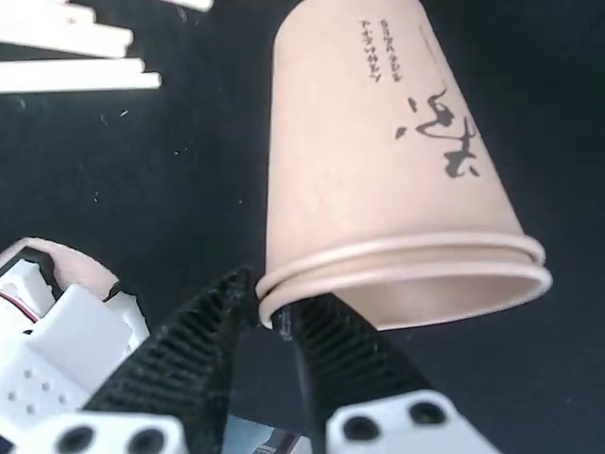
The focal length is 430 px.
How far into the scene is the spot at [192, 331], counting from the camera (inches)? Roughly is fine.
4 inches
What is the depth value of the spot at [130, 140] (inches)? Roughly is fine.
8 inches
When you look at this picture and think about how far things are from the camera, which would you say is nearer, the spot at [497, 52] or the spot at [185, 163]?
the spot at [497, 52]
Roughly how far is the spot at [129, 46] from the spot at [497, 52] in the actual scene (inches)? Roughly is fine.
6 inches
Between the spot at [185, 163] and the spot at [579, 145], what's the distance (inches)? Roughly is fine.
7 inches
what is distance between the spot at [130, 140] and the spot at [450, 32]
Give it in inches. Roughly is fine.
6 inches
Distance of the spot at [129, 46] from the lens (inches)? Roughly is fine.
7 inches
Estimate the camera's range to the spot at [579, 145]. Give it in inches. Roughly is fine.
8 inches
